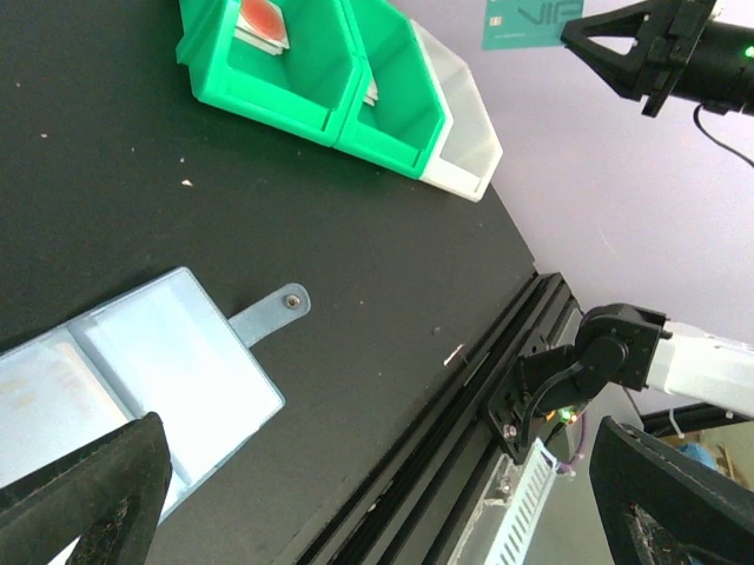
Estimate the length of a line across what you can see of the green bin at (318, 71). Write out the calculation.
Actual span ≈ 13.0 cm
Edge pixels: (190, 72), (362, 72)
Span in pixels = 362 - 190 = 172 px
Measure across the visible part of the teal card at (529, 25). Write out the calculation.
Actual span ≈ 7.0 cm
Edge pixels: (484, 25), (563, 25)
Span in pixels = 563 - 484 = 79 px
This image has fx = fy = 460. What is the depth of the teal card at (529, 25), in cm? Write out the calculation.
Distance from the camera = focal length * actual span / span in pixels = 460 * 7.0 / 79 = 40.8 cm
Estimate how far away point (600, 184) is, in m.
0.687
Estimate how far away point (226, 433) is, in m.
0.239
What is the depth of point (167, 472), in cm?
9.6
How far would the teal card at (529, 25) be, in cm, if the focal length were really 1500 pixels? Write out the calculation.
Distance from the camera = focal length * actual span / span in pixels = 1500 * 7.0 / 79 = 132.9 cm
